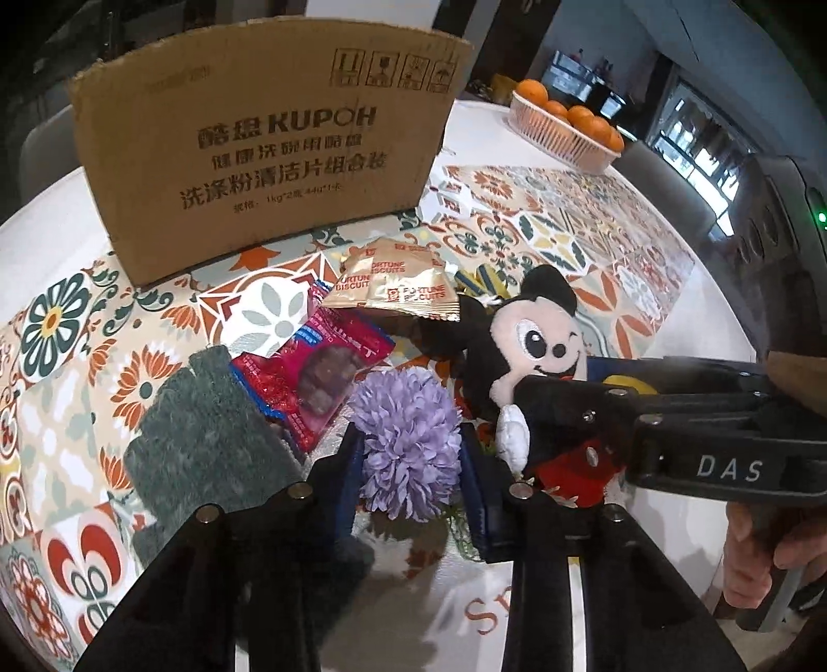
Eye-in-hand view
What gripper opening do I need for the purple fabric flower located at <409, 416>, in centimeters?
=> roughly 3.2cm
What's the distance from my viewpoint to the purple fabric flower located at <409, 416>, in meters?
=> roughly 0.104m
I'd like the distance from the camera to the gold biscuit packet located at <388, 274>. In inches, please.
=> roughly 6.0in
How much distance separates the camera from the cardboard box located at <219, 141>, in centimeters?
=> roughly 11.5cm
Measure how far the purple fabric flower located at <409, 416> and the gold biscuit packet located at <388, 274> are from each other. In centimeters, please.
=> roughly 7.7cm
